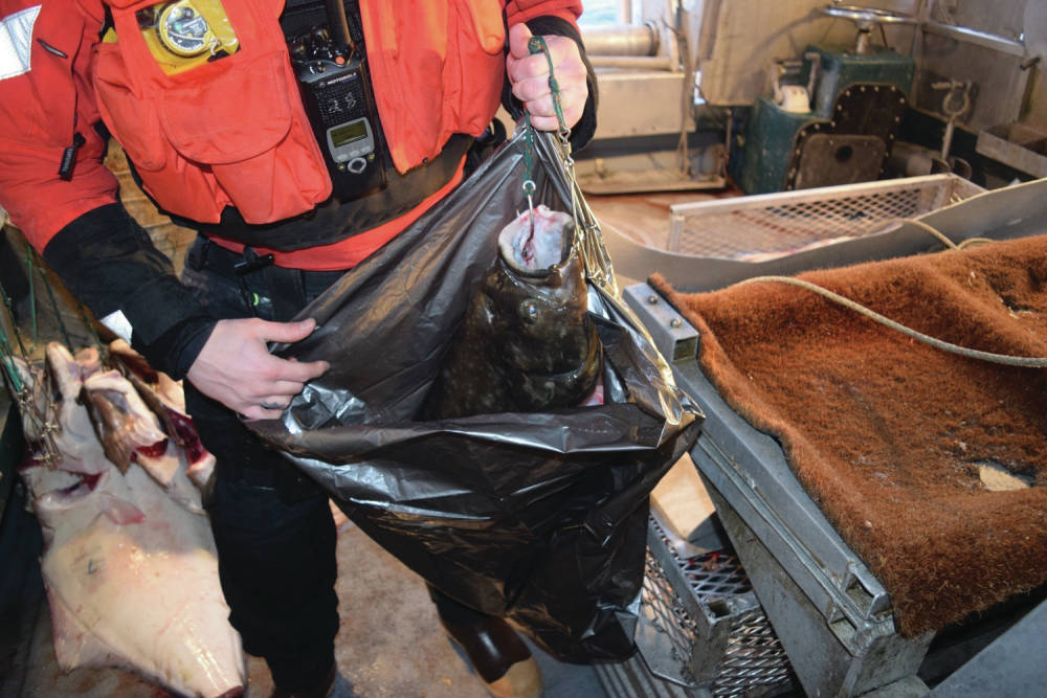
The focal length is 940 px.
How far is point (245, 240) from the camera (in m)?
1.167
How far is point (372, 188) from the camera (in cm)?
116.1
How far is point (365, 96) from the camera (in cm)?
110.5
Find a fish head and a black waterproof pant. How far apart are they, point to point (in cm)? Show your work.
Fish head: at (537, 293), depth ≈ 107.2 cm
Black waterproof pant: at (267, 492), depth ≈ 124.2 cm
Offset across the image ≈ 43.6 cm
Depth offset = 124.2 - 107.2 = 17.0 cm
Straight-line distance = √(offset across the image² + depth offset²) = √(43.6² + 17.0²) = 46.8 cm
